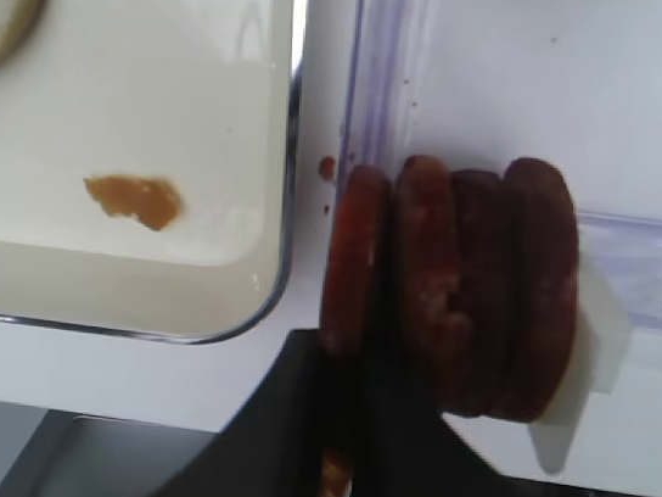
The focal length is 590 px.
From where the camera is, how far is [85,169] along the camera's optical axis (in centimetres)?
16.7

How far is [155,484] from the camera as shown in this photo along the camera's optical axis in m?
0.41

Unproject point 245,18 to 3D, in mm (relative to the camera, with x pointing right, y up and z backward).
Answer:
(-21, 56, -143)

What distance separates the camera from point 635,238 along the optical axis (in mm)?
164

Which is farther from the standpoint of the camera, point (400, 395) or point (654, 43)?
point (654, 43)

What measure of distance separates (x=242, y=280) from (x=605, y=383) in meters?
0.12

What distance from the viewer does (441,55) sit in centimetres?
14.5

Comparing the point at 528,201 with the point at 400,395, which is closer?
the point at 400,395

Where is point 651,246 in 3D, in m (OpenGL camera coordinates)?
(0.089, 0.001, -0.165)

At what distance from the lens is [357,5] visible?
141mm

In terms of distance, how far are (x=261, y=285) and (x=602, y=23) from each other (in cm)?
11.0

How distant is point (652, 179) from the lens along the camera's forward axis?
0.15 meters

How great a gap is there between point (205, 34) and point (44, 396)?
14.5 centimetres

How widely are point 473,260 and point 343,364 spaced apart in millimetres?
33

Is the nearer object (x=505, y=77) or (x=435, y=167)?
(x=435, y=167)

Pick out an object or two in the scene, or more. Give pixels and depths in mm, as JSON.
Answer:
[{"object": "tray", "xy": [281, 247], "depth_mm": 151}, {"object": "meat patties", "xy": [452, 288], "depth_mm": 112}]

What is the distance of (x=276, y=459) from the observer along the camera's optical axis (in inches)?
3.01

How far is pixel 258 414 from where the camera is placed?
8.8cm
